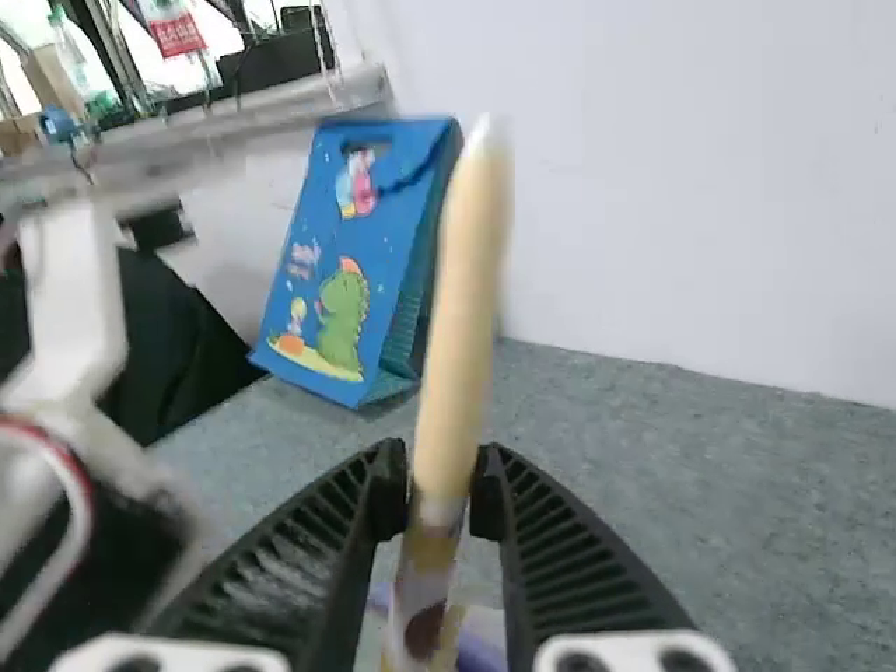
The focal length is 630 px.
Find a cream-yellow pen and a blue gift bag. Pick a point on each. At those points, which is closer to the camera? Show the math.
Cream-yellow pen: at (457, 350), depth ~ 11.2 cm
Blue gift bag: at (357, 266), depth ~ 58.8 cm
Comparison: 11.2 < 58.8
Closer: cream-yellow pen
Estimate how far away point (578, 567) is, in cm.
9.0
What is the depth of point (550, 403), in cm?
51.0
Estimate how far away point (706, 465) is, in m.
0.407
